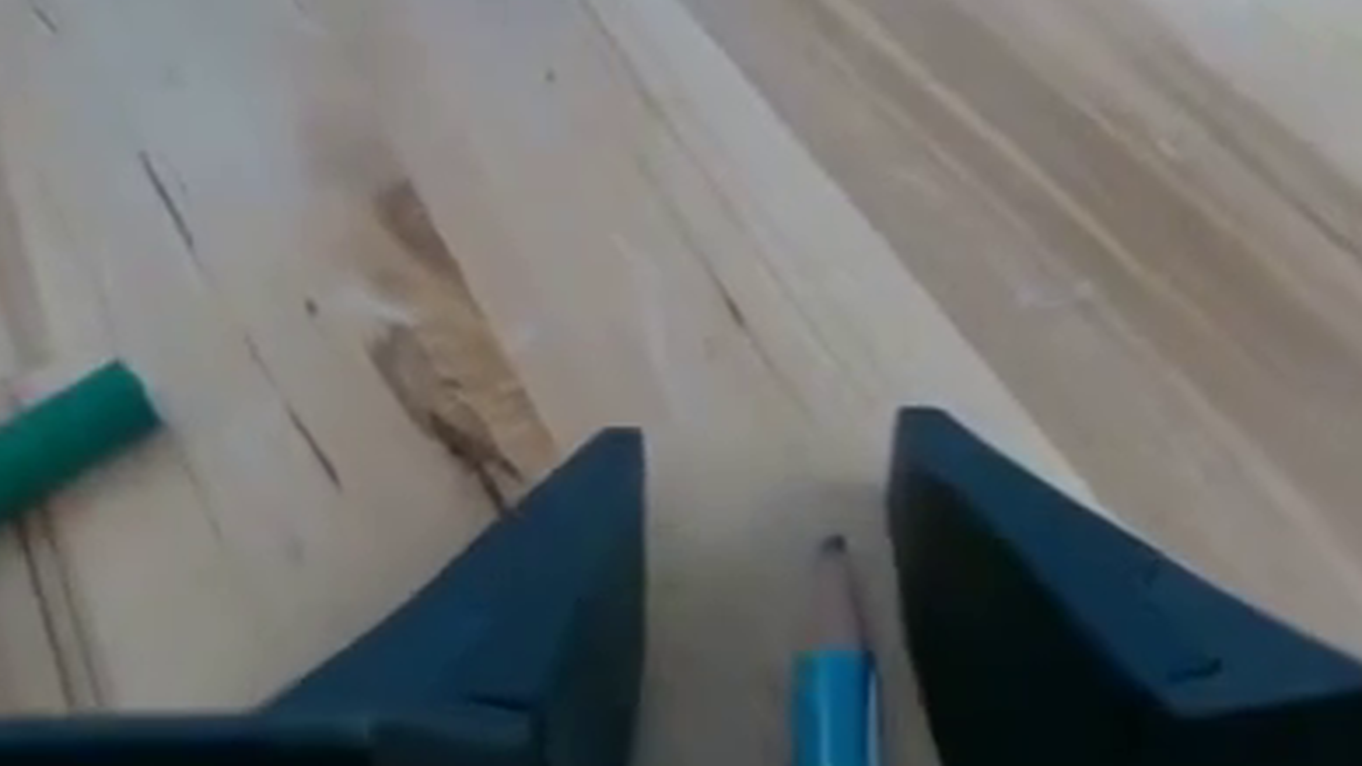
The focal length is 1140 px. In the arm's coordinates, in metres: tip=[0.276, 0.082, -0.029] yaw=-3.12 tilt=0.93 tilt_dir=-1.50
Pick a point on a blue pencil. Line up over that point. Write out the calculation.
Blue pencil: at (838, 764)
Spot straight below the gripper: (770, 469)
Error right in the picture: about 0.003 m
Error up in the picture: about -0.027 m
Picture right, in the arm's axes = (cos(yaw), sin(yaw)) = (cos(-3.12), sin(-3.12)) = (-1.000, -0.022)
Picture up, in the arm's axes = (-sin(yaw), cos(yaw)) = (0.022, -1.000)
Move = error right * picture right + error up * picture up = 0.003 * (-1.000, -0.022) + (-0.027) * (0.022, -1.000) = (-0.004, 0.027) m
Target = tip + move = (0.276, 0.082) + (-0.004, 0.027) = (0.272, 0.109) m
Distance to move = sqrt((-0.004)^2 + 0.027^2) = 0.027 m
Lined up to begin with (within 0.02 m)? 0.027 >= 0.02, so no
